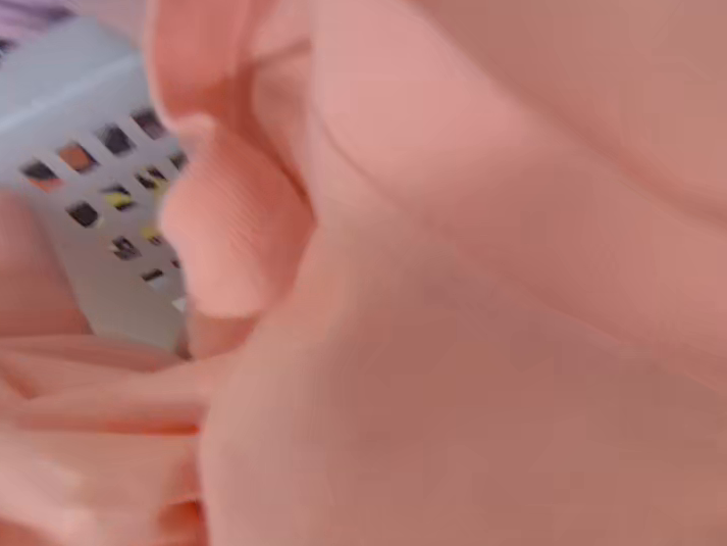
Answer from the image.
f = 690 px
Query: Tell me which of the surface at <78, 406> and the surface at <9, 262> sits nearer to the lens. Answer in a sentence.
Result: Looking at the surface at <78, 406> and the surface at <9, 262>, what sits nearer the lens is the surface at <78, 406>.
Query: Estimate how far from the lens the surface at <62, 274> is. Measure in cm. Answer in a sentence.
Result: Looking through the camera, the surface at <62, 274> is about 22.2cm away.
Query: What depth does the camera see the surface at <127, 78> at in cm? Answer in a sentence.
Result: The camera sees the surface at <127, 78> at a depth of 20.4cm.
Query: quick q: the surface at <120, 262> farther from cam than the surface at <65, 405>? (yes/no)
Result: Yes.
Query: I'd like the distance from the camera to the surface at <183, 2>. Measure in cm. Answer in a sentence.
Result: In this image, the depth of the surface at <183, 2> is roughly 15.0cm.
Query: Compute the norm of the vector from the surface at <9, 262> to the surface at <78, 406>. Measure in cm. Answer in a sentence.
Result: The distance separating the surface at <9, 262> and the surface at <78, 406> is roughly 8.3cm.
